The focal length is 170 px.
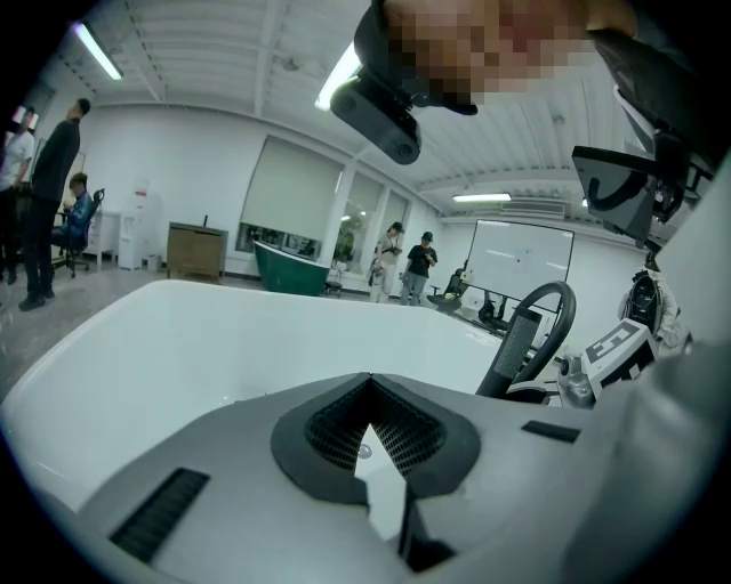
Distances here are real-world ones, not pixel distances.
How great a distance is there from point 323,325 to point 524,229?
89.59 inches

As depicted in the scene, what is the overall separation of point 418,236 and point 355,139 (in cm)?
268.9

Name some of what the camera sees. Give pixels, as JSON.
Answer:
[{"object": "tub", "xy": [171, 342]}]

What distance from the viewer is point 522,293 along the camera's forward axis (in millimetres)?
1511

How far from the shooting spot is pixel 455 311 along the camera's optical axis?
10.477 ft

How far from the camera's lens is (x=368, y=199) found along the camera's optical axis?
134.80 inches

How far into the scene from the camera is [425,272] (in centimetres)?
276.7

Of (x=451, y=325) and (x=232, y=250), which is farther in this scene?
(x=232, y=250)

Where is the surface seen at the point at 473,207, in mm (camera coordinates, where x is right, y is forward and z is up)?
(2605, 3650, 2073)

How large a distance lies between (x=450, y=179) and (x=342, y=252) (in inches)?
105.74

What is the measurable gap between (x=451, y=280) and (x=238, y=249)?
423.3cm

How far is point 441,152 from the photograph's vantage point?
213.7 centimetres

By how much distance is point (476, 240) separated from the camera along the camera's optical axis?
197.2cm

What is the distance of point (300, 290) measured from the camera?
2573 millimetres

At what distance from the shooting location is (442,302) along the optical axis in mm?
2927

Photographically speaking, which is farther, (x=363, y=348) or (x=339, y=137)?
(x=339, y=137)

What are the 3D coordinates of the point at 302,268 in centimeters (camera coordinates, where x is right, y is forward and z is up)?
(-96.3, 240.7, 31.7)

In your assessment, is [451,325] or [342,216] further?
[342,216]
